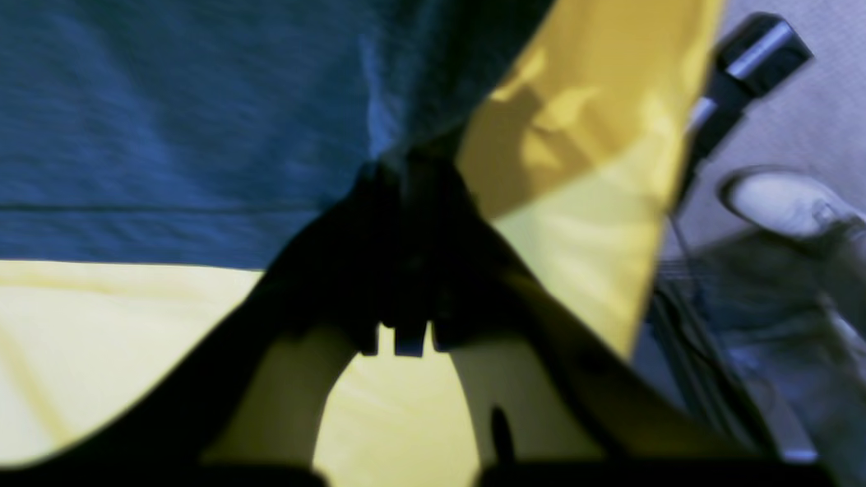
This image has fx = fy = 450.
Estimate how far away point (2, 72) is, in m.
0.185
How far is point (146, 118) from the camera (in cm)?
18.1
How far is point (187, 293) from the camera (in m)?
0.230
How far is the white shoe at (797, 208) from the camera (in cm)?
86.5
